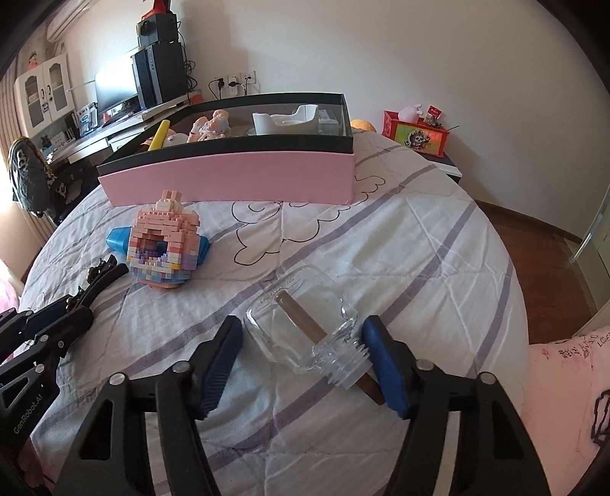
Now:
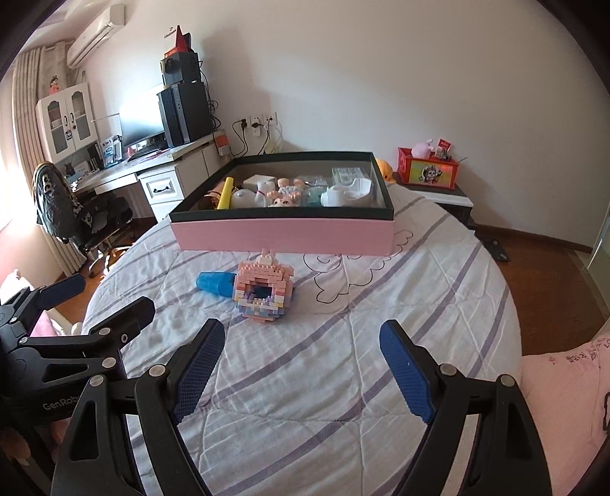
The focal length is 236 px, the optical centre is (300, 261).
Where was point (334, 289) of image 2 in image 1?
[261, 246]
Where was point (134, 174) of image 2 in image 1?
[105, 139]
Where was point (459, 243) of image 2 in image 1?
[448, 197]
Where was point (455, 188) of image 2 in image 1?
[443, 156]
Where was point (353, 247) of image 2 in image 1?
[297, 190]
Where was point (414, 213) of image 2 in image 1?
[389, 159]
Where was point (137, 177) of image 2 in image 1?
[108, 142]
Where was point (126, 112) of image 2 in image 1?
[101, 78]
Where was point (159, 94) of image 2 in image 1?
[133, 57]
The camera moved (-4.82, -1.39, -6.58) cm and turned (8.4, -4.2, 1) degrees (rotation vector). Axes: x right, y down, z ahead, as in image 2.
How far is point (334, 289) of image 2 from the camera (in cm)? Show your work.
In image 1: (261, 246)
Lens distortion: small
Corrected for the turn = (261, 246) rotated by (-8.4, 4.2, -1) degrees = (279, 281)
Shift in x = 279 − 334 = -55 px
Pixels from centre = 279 − 300 = -21 px
Depth = (focal length × move right − pixels from centre × move ahead) / shift = (236 × (-4.82) − (-21) × (-6.58)) / (-55) = (-1137.52 − 138.18) / (-55) = -1275.7 / (-55) = 23.2 cm
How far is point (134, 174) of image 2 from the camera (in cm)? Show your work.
In image 1: (105, 139)
Lens distortion: too large to triangulate
Estimated depth ≈ 100.6 cm
